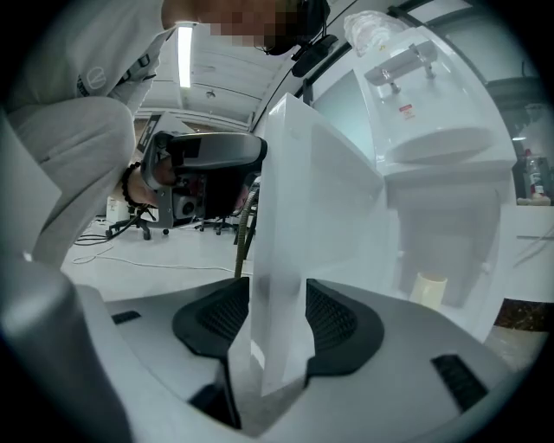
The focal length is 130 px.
[request] The spot at (219, 247) is how far from the camera in cm? A rough figure will do. Digits only.
[reply] 104
[request] How do the spot at (211, 266) and the spot at (183, 197) compare, which is closer to the camera?
[reply] spot at (183, 197)
[request] Which is farther out, the spot at (228, 259) or the spot at (248, 136)?
[reply] spot at (228, 259)
[request] camera to the spot at (228, 164) distance pls
I need it in cm. A rough figure will do. Digits only.
[reply] 11
[request] How far is the spot at (226, 160) from where the picture was taken in cm? A rough figure will do. Digits only.
[reply] 10
